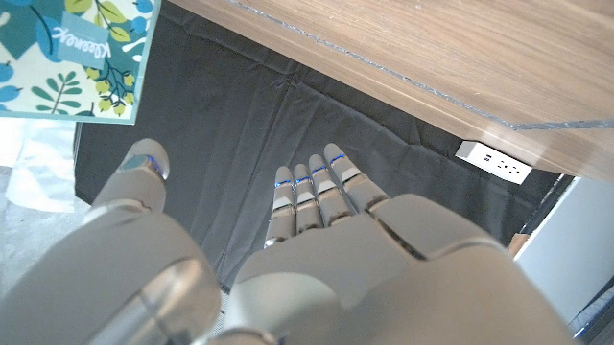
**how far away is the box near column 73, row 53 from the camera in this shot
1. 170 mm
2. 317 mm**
1

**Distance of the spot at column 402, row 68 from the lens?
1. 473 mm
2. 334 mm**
2

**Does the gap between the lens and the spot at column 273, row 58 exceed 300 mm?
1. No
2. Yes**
2

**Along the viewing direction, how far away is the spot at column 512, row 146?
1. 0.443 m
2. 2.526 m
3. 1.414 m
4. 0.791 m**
1

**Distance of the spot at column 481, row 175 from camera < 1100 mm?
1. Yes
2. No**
1

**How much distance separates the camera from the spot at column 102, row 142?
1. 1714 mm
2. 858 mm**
2

